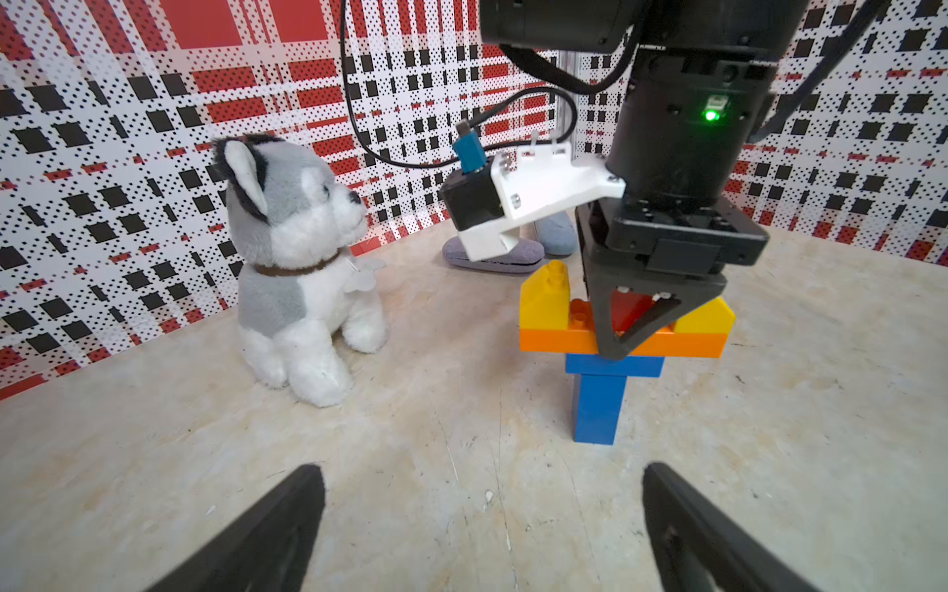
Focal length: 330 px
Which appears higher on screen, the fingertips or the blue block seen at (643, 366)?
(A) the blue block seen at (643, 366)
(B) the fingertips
A
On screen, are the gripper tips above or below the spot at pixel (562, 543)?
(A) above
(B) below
A
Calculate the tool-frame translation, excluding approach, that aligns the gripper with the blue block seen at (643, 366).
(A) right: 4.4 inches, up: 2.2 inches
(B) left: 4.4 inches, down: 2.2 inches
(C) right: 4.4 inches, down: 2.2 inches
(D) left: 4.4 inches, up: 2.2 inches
C
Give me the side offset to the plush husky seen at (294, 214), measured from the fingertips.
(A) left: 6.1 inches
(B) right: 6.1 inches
A
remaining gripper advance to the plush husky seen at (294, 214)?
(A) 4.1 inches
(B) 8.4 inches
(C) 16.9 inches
B
